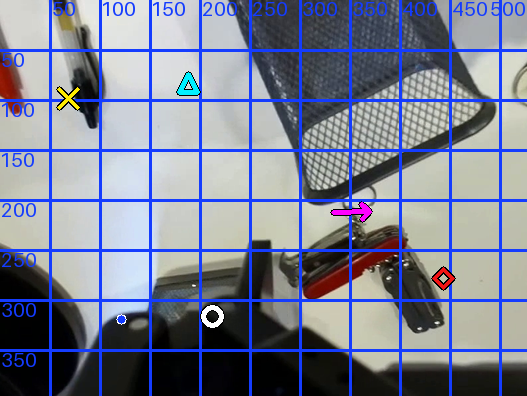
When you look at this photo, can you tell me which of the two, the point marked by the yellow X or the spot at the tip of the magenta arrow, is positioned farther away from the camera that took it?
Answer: The spot at the tip of the magenta arrow.
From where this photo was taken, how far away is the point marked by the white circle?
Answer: Around 113 mm.
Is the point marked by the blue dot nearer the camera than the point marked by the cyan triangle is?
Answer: Yes.
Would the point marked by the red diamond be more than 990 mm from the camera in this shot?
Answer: No.
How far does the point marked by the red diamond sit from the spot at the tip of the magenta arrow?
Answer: Around 110 mm.
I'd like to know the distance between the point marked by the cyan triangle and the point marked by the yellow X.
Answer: Around 66 mm.
